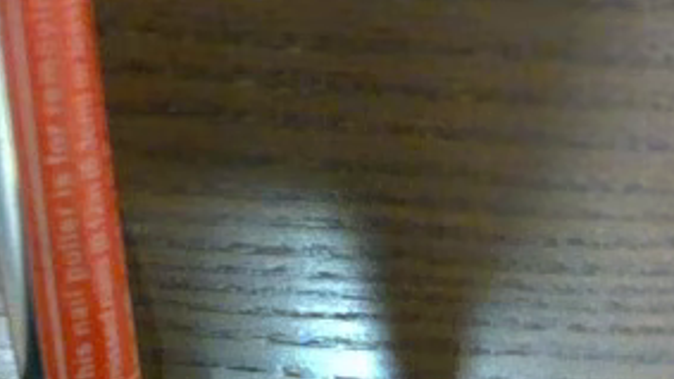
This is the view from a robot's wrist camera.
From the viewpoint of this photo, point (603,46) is 8.5cm away.
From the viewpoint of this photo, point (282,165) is 8.5cm away.
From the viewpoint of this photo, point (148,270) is 8.8cm away.
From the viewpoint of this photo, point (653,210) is 9.5cm away.
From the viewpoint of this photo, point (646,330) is 10.2cm away.
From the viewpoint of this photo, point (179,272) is 8.9cm away.
